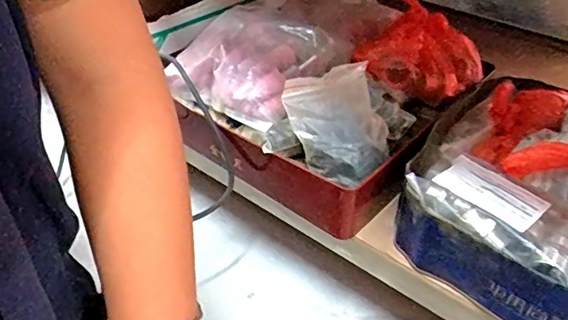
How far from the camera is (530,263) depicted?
31.3 cm

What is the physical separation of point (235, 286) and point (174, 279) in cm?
23.6

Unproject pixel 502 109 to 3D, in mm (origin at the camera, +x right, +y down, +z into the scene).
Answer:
(204, -47, 462)

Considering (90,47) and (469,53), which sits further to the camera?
(469,53)

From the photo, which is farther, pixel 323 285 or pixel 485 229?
pixel 323 285

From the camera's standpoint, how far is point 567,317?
0.311 meters

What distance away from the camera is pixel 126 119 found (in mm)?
251

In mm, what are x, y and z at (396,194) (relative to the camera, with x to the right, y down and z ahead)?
(98, 30, 431)

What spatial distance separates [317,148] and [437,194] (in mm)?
98

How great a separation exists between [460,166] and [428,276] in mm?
88

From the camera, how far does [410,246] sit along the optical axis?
15.02 inches

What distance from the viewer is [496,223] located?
33.3cm

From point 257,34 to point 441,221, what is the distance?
251 mm

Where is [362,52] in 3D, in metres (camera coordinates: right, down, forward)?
(0.078, -0.106, 0.489)

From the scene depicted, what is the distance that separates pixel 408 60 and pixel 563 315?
25.5cm

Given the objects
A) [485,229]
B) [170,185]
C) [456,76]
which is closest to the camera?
[170,185]

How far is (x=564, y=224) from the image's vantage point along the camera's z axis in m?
0.336

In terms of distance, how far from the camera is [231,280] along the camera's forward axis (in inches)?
19.99

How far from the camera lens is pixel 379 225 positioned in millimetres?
422

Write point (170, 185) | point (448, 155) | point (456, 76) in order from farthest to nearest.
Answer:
point (456, 76) → point (448, 155) → point (170, 185)

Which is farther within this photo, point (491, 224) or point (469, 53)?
point (469, 53)

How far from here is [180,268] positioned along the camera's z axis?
279mm

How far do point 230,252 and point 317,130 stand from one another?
0.203 meters
